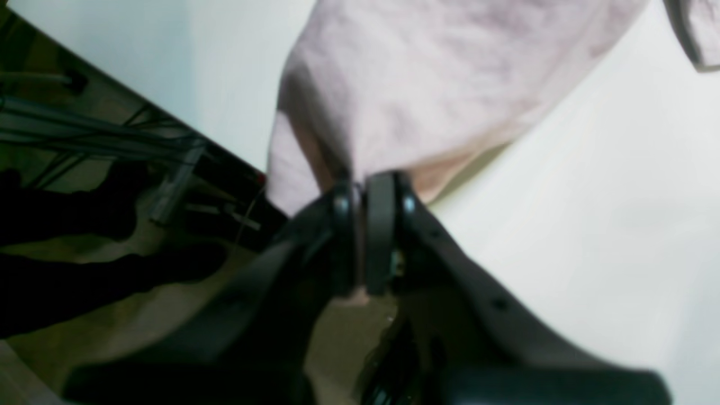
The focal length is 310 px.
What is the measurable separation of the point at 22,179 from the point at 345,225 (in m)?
1.377

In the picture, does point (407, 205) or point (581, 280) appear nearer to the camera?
point (407, 205)

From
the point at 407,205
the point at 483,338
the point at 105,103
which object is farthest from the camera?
the point at 105,103

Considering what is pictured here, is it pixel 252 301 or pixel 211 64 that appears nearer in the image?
pixel 252 301

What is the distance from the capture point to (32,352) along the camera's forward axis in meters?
0.920

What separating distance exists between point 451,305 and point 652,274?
0.154m

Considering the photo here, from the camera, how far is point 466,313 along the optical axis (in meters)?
0.062

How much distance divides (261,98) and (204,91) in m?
0.032

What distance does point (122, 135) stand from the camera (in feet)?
2.019

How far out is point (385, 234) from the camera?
9.6cm

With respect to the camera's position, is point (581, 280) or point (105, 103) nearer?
point (581, 280)

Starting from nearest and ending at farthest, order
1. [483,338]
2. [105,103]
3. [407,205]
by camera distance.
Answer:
1. [483,338]
2. [407,205]
3. [105,103]

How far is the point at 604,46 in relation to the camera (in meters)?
0.152

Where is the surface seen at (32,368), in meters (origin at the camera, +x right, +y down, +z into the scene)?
(-1.035, 0.507, 0.920)

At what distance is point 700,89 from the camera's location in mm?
153

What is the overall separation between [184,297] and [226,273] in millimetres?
144

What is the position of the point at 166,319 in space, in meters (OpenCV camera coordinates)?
(-0.588, 0.335, 0.894)

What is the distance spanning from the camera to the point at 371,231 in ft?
0.315

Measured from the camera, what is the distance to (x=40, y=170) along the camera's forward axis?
0.941 m

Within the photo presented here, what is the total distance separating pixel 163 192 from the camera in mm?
843

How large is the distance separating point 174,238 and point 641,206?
1.032 m

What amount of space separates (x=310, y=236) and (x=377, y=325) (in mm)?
871

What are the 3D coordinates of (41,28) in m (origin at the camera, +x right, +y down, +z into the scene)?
(-0.186, -0.102, 0.171)
